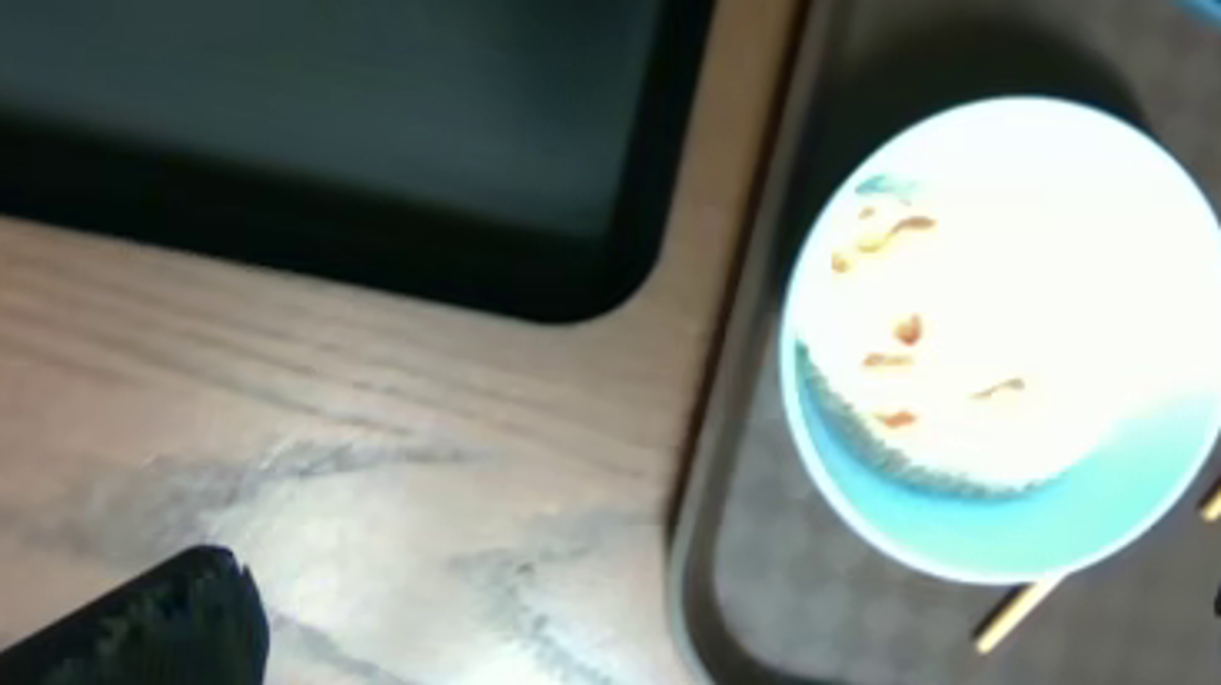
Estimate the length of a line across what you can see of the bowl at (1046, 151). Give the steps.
Physical size ≈ 12.3 cm
Edge pixels: (1009, 98), (1009, 583)
Apparent size = 583 − 98 = 485 px
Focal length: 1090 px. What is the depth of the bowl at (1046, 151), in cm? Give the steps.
Depth = focal length × physical size / apparent size = 1090 × 12.3 / 485 = 27.6 cm
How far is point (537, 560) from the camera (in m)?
0.296
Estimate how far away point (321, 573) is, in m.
0.286
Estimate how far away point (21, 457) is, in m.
0.270
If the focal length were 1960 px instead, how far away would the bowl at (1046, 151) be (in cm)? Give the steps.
Depth = focal length × physical size / apparent size = 1960 × 12.3 / 485 = 49.7 cm
